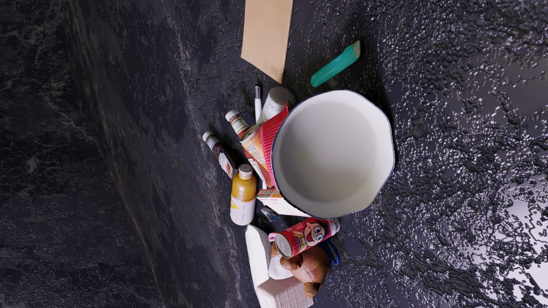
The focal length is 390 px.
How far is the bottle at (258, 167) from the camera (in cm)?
92.5
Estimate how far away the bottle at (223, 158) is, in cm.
112.7
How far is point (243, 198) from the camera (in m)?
1.031
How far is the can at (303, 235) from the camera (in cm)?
79.8
